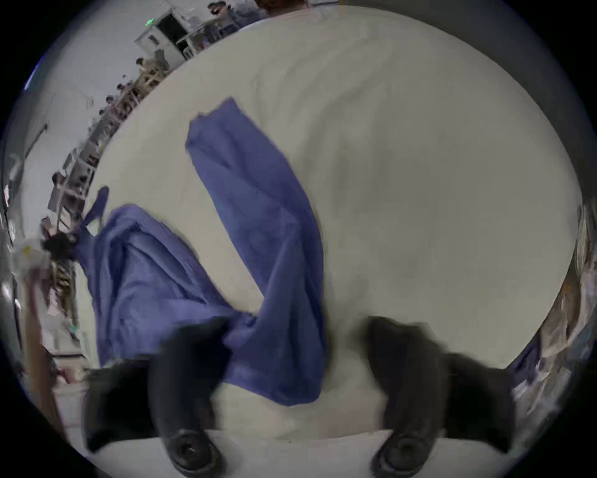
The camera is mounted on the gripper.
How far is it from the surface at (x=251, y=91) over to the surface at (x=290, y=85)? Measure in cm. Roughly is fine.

About 6 centimetres, straight-line.

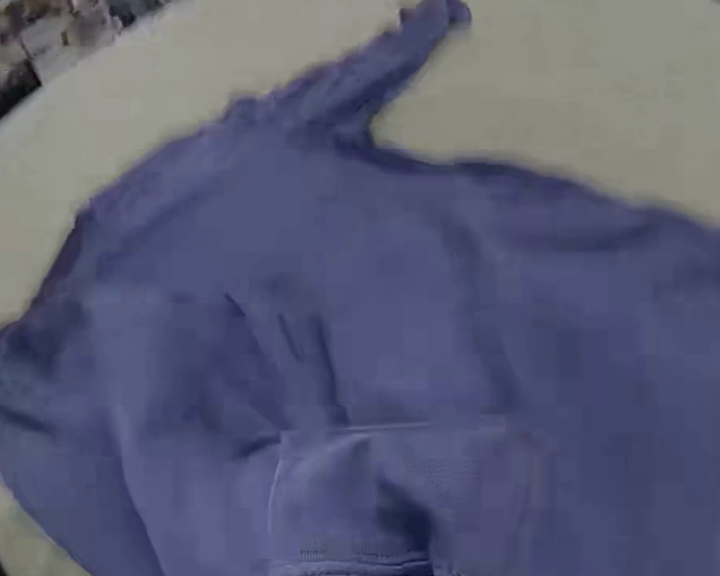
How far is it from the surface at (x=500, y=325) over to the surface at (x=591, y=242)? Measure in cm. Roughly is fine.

About 9 centimetres, straight-line.

